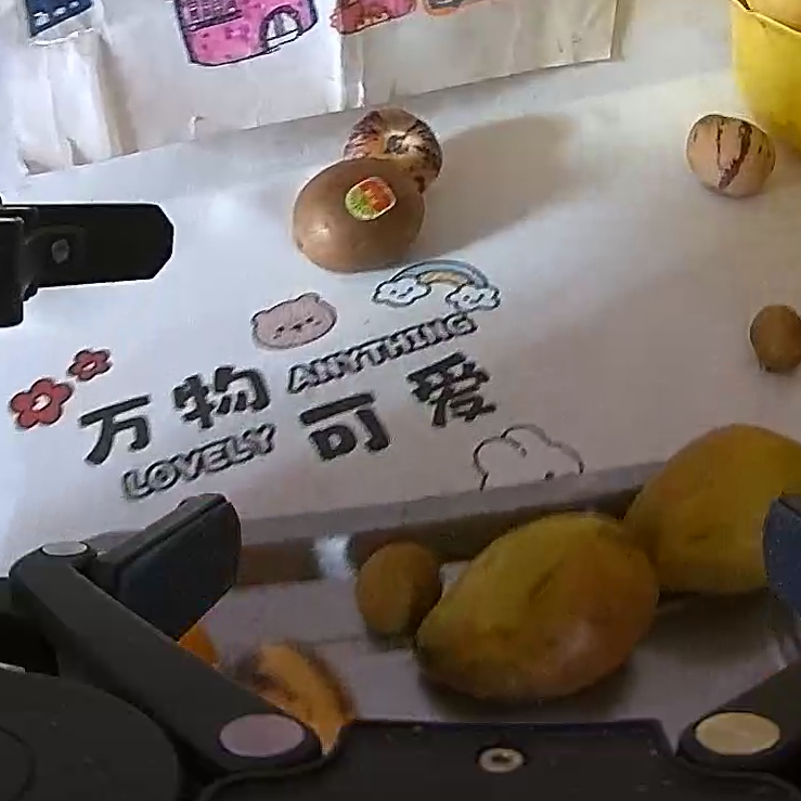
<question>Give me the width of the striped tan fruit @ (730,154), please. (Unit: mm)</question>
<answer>It measures about 50 millimeters.</answer>
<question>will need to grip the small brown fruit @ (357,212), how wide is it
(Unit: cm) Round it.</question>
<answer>Around 6 centimeters across.</answer>
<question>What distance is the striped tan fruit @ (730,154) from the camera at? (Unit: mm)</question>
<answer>Roughly 423 millimeters from the viewpoint.</answer>
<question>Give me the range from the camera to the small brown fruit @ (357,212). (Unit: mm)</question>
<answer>It's 363 millimeters away.</answer>
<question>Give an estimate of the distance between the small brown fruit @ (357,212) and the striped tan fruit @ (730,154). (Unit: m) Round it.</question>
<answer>It's about 0.20 meters.</answer>
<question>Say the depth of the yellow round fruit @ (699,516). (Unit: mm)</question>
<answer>The yellow round fruit @ (699,516) sits about 237 millimeters away.</answer>
